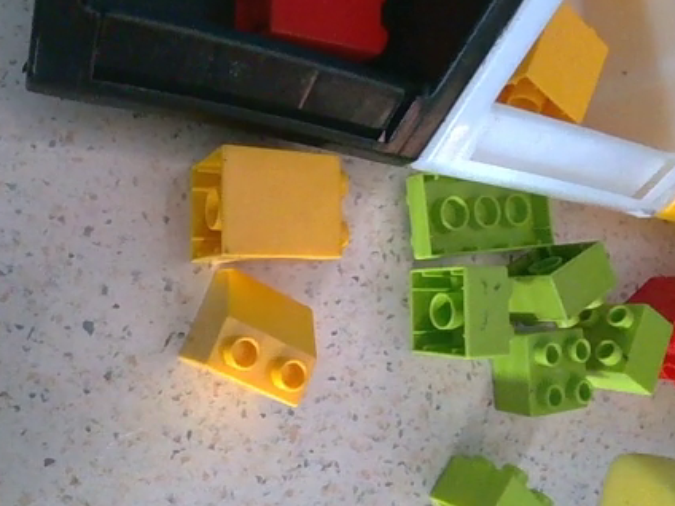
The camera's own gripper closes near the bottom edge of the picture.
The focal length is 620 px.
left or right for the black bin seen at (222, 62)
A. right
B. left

B

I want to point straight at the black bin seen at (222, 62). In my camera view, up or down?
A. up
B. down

A

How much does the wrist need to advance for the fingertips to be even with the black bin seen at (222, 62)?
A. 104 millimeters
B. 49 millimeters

A

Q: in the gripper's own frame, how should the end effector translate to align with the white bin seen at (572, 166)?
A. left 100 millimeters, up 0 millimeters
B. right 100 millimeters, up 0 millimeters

B

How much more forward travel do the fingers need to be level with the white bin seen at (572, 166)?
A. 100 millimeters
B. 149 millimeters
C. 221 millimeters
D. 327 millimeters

B

